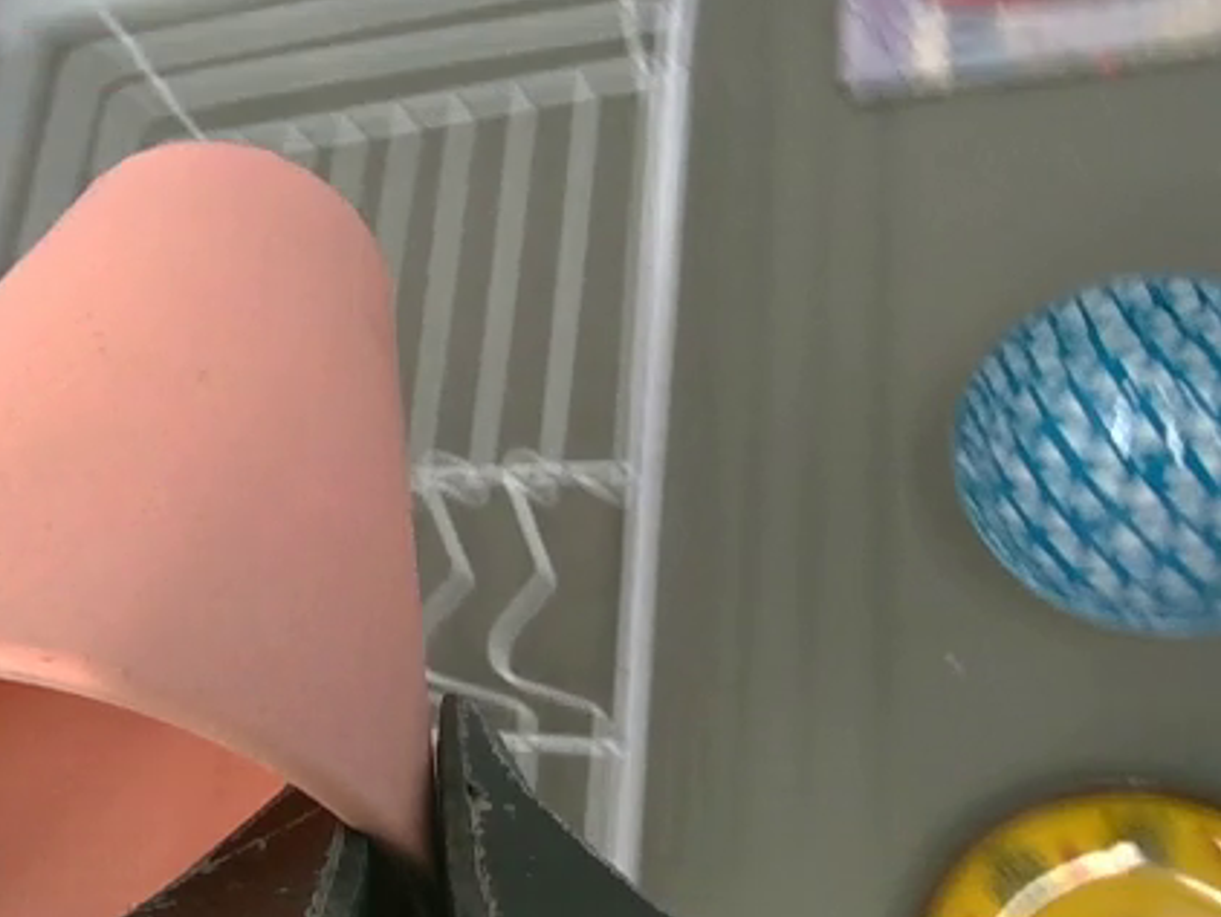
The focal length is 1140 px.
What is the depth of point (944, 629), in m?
0.419
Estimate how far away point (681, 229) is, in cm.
50.1
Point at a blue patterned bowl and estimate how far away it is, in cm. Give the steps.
Location: (1161, 441)
Edges: (1163, 279), (1163, 634)
Apparent size = 634 − 279 = 355 px
Real size ≈ 11.9 cm
Distance = focal length × real size ÷ apparent size = 1140 × 11.9 ÷ 355 = 38.2 cm
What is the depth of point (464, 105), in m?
0.560
